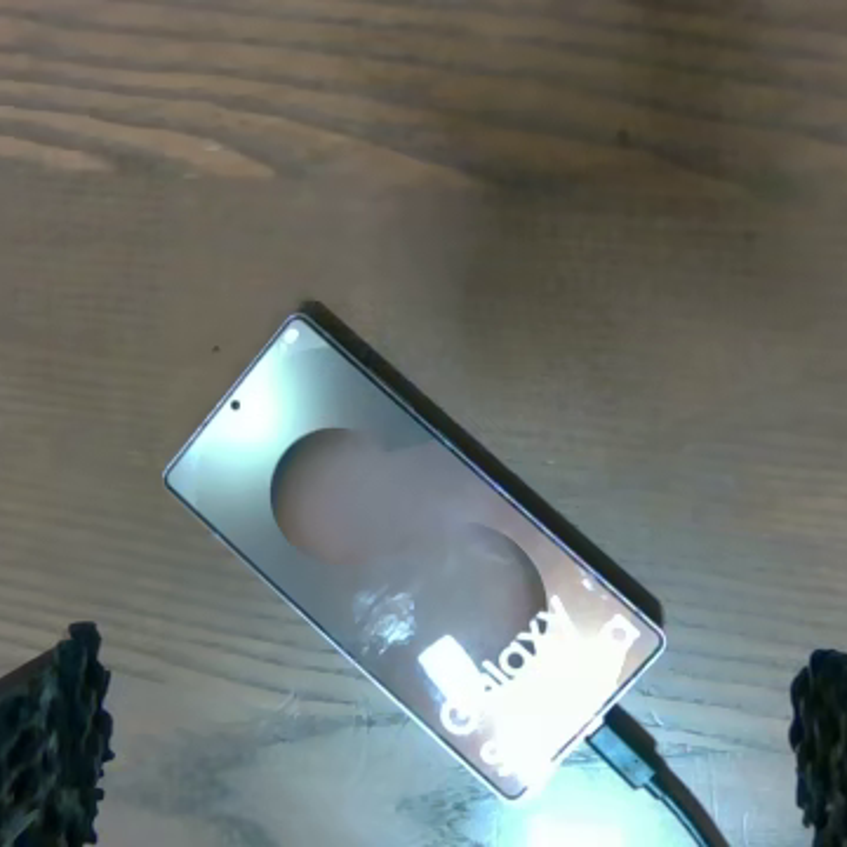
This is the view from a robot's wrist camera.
Q1. The phone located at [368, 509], relative to the gripper: left side or right side?
A1. Left.

Q2. how far do the fingers have to go forward to get to the phone
A2. 14.3cm.

